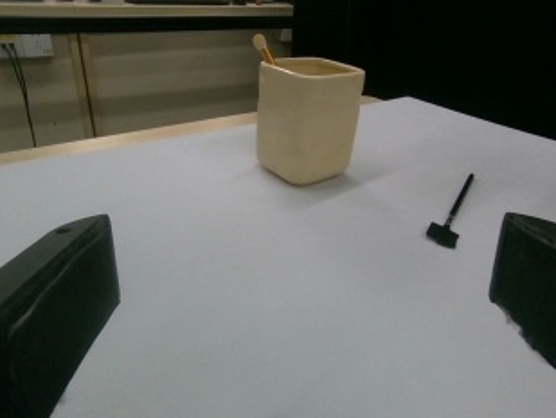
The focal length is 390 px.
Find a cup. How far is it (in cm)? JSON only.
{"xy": [310, 87], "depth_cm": 34.1}
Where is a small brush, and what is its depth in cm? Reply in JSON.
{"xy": [260, 42], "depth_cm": 37.4}
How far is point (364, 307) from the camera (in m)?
0.254
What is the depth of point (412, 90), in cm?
130.0
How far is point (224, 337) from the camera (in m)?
0.226
